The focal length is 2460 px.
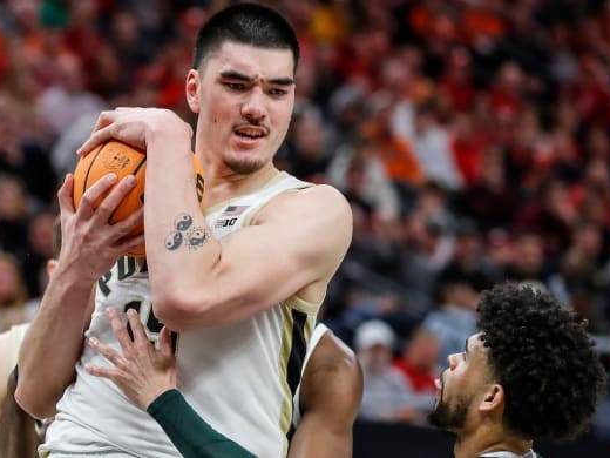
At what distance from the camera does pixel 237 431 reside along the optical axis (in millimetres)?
6648

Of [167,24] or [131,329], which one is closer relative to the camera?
[131,329]

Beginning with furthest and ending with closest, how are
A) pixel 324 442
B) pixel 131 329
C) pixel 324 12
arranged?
1. pixel 324 12
2. pixel 324 442
3. pixel 131 329

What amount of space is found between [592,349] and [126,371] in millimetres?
1302

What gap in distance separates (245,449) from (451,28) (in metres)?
19.2

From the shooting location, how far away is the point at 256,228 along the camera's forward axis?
21.4 feet

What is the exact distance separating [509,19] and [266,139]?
20400mm

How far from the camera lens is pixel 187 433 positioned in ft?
20.7

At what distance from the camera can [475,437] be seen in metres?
6.86

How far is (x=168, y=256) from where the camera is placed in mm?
6194

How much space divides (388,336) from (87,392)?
923 centimetres

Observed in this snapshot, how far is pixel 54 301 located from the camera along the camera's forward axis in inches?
266

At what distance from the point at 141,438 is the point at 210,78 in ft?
3.61

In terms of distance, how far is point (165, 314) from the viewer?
6.22 metres

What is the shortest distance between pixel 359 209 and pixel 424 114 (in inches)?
146

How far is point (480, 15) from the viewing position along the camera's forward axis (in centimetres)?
2676

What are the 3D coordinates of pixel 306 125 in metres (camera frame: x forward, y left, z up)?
(19.56, -0.01, 0.83)

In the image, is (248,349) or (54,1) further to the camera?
(54,1)

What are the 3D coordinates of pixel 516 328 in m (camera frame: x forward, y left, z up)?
(6.75, -0.58, -0.27)

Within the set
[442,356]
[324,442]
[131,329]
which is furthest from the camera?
[442,356]

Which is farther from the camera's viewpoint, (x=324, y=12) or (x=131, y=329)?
(x=324, y=12)

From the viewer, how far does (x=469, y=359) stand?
695 centimetres

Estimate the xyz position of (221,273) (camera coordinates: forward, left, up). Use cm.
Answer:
(627, 21, -11)
